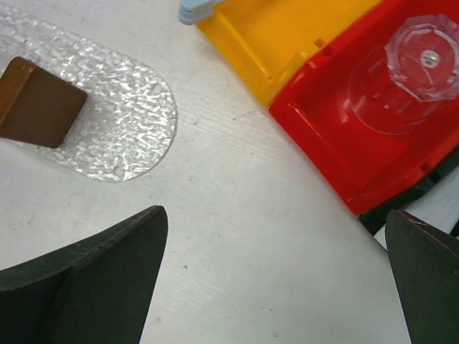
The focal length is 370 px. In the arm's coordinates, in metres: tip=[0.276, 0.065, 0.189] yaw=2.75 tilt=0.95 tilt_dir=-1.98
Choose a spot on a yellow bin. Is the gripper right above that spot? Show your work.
Yellow bin: at (272, 27)
Where the gripper would land: (271, 209)
Error right in the image ≈ 0.000 m
Error up in the image ≈ 0.173 m
Image right, in the arm's axes = (cos(yaw), sin(yaw)) = (cos(2.75), sin(2.75)) = (-0.924, 0.382)
Image up, in the arm's axes = (-sin(yaw), cos(yaw)) = (-0.382, -0.924)
Move = error right · image right + error up · image up = 0.000 · (-0.924, 0.382) + 0.173 · (-0.382, -0.924) = (-0.066, -0.160) m
Target = tip + move = (0.276, 0.065) + (-0.066, -0.160) = (0.210, -0.095) m
Distance to move = √((-0.066)² + (-0.160)²) = 0.173 m
Lined up (within 0.02 m)? 0.173 ≥ 0.02, so no
